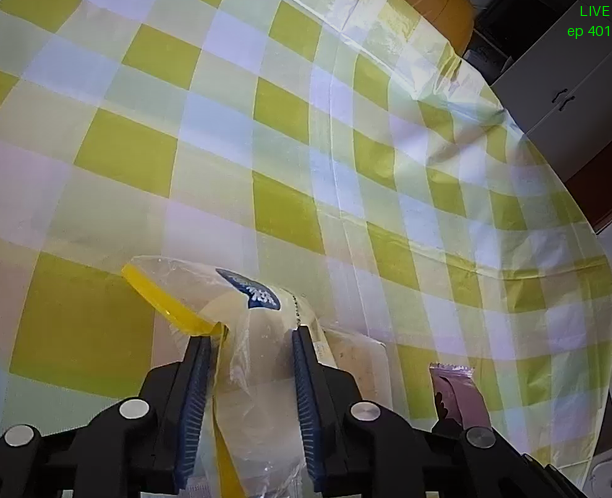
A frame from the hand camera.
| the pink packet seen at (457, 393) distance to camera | 19.5 cm. |
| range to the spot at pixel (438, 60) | 44.7 cm. |
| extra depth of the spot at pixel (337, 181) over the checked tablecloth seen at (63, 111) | 14.6 cm. |
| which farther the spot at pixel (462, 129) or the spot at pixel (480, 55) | The spot at pixel (480, 55). |
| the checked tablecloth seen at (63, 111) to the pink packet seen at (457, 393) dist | 27.6 cm. |
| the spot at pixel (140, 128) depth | 20.8 cm. |
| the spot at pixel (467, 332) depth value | 33.8 cm. |
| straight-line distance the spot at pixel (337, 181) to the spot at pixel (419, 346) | 15.0 cm. |
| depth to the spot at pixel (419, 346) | 27.6 cm. |
